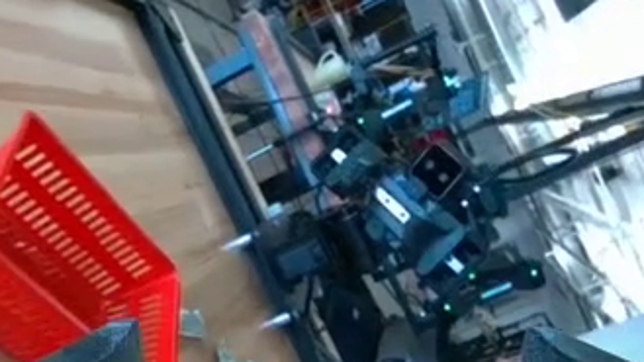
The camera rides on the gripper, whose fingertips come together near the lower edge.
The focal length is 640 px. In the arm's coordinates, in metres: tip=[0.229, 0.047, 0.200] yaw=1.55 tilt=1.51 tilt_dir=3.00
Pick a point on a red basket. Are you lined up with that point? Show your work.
Red basket: pixel (47, 269)
Going straight down, the gripper lands: below the picture
Offset right in the picture ≈ 0.038 m
Offset up in the picture ≈ 0.265 m
Picture right, in the arm's axes = (cos(yaw), sin(yaw)) = (cos(1.55), sin(1.55)) = (0.021, 1.000)
Picture up, in the arm's axes = (-sin(yaw), cos(yaw)) = (-1.000, 0.021)
Move = offset right × picture right + offset up × picture up = 0.038 × (0.021, 1.000) + 0.265 × (-1.000, 0.021) = (-0.264, 0.044) m
Goal = tip + move = (0.229, 0.047) + (-0.264, 0.044) = (-0.035, 0.091) m
Length of the move = √((-0.264)² + 0.044²) = 0.268 m
Lined up (within 0.02 m)? 0.268 ≥ 0.02, so no
